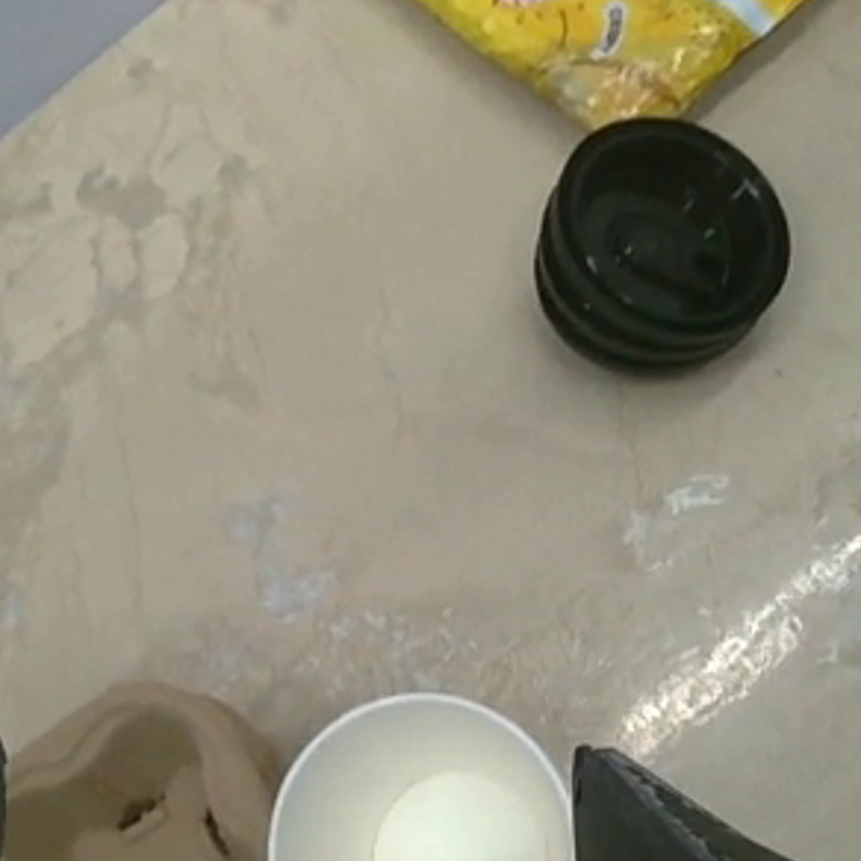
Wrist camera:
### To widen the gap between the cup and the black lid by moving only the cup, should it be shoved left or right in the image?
left

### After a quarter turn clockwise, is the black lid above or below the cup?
below

